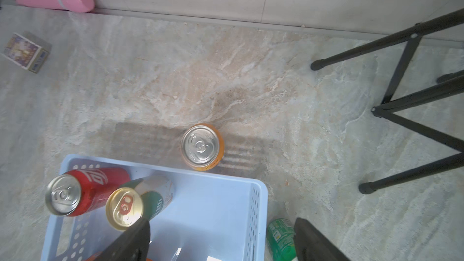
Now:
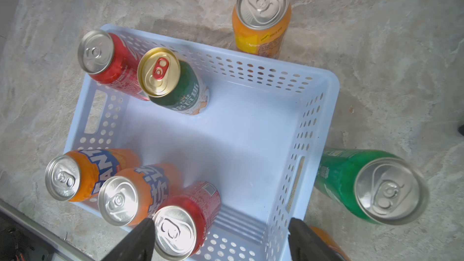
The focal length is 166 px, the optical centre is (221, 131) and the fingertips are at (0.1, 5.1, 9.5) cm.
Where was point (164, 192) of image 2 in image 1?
out of view
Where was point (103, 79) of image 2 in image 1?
[74, 214]
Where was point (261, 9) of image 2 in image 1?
[201, 150]
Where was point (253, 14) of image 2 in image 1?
[195, 154]
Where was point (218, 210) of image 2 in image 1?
out of view
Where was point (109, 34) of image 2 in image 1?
[74, 172]
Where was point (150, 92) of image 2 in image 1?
[119, 225]
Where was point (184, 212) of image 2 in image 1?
out of view
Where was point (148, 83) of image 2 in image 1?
[116, 218]
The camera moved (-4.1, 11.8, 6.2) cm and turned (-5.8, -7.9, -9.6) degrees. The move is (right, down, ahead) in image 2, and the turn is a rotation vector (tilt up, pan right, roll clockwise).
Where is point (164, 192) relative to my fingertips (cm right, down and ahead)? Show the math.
In image 1: out of view, so can't triangulate
Estimated depth ≈ 23.6 cm
Right of the camera ≈ -8.0 cm
Down from the camera ≈ 8.1 cm
Offset = (right, down, depth) - fingertips = (-8.0, 8.1, 23.6) - (0.1, 5.1, 9.5) = (-8.1, 3.0, 14.1) cm
Would the fingertips close on that exact spot? no
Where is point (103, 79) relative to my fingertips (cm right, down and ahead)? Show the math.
In image 1: (74, 214)
Lens distortion: small, but non-square pixels can throw off triangulation
Estimated depth ≈ 22.0 cm
Right of the camera ≈ -15.6 cm
Down from the camera ≈ -6.4 cm
Offset = (right, down, depth) - fingertips = (-15.6, -6.4, 22.0) - (0.1, 5.1, 9.5) = (-15.7, -11.5, 12.5) cm
Would the fingertips close on that exact spot? no
